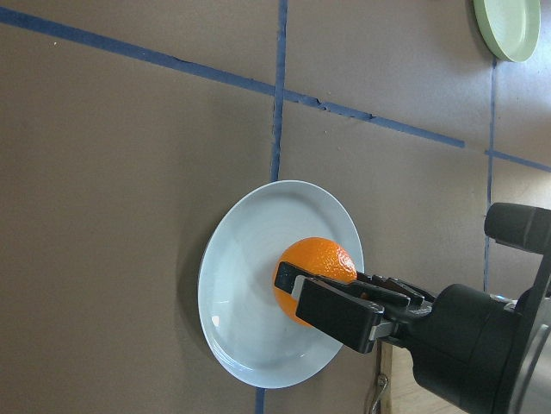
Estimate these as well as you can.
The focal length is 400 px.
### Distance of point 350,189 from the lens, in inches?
Roughly 17.3 in from the viewpoint.

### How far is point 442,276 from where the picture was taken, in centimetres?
Point 442,276 sits about 54.3 cm away.

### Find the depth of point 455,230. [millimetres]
Approximately 559 mm.

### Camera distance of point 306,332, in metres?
Estimated at 0.402 m.

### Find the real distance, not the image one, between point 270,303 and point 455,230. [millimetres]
Straight line: 319 mm.

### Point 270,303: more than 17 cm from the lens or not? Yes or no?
yes

